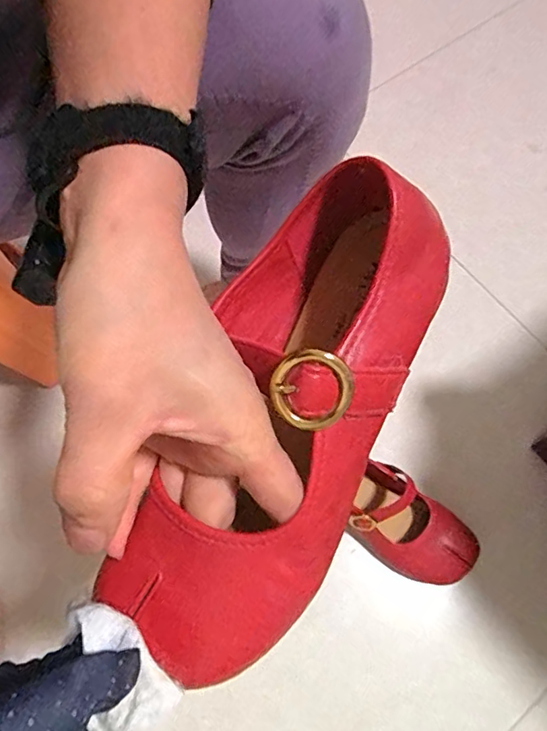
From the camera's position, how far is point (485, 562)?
708mm

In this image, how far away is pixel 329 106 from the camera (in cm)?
33.2

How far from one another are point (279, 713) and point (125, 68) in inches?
25.42

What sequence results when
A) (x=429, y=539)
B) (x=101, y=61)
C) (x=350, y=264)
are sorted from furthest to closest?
(x=429, y=539), (x=350, y=264), (x=101, y=61)

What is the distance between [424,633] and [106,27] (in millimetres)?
671

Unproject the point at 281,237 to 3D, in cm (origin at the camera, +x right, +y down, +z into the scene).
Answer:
(0.4, -6.0, 24.1)

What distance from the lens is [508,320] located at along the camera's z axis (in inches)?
31.47

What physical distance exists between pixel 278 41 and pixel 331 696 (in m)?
0.646

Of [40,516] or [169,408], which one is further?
[40,516]

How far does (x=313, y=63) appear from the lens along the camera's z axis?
0.308 metres

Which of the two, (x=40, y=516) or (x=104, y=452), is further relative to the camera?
(x=40, y=516)

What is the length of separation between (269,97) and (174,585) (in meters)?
0.282

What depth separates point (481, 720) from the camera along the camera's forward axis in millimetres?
597

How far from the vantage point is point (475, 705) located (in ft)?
1.975

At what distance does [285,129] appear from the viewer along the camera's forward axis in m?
0.342

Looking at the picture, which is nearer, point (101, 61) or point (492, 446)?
point (101, 61)

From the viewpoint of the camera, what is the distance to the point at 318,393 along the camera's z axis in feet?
0.633

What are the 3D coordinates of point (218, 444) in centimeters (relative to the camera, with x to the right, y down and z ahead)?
(-1.9, 2.7, 17.7)

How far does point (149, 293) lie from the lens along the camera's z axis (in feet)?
0.544

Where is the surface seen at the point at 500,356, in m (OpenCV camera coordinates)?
(0.348, -0.014, 0.788)

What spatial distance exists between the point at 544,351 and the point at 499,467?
19.6 centimetres

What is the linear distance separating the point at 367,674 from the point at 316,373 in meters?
0.556

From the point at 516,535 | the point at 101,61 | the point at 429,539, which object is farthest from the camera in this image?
the point at 516,535
